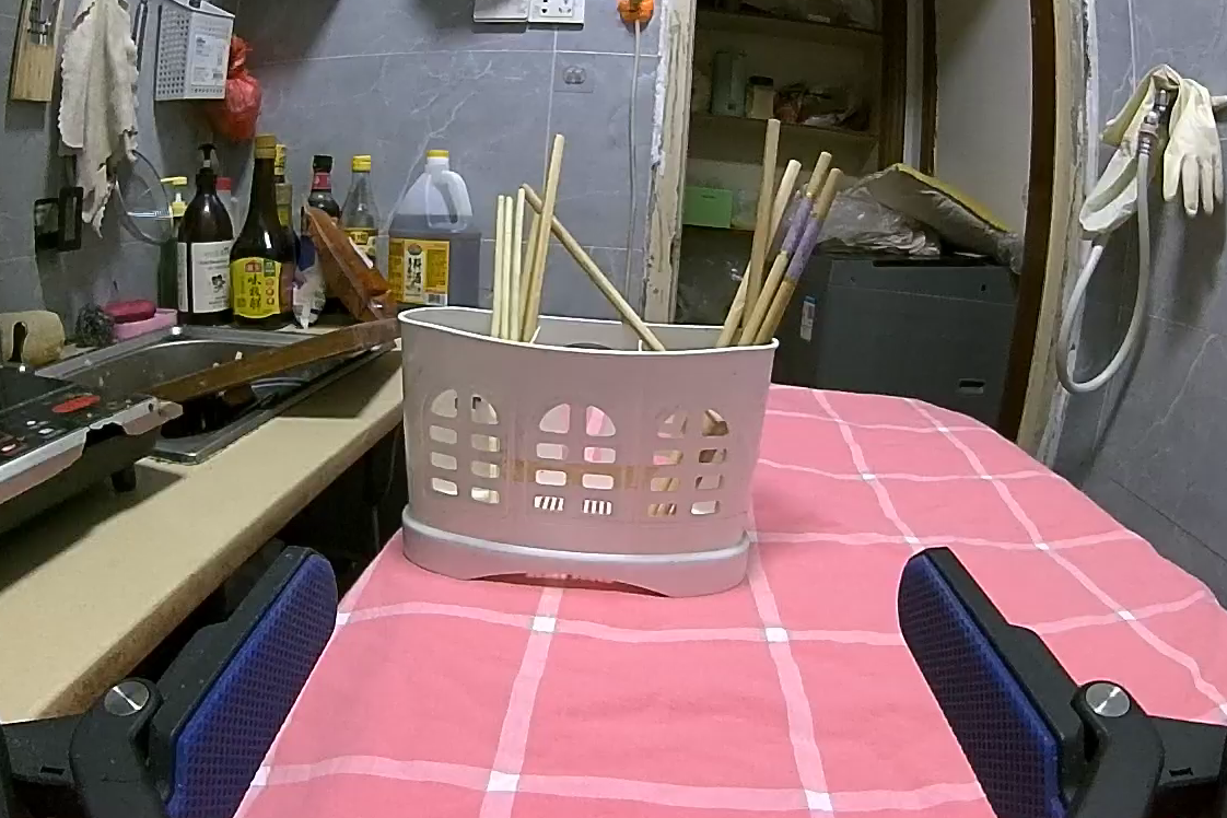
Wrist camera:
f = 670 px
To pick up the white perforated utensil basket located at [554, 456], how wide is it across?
~17.4 cm.

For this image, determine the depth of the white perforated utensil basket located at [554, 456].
~30.8 cm.

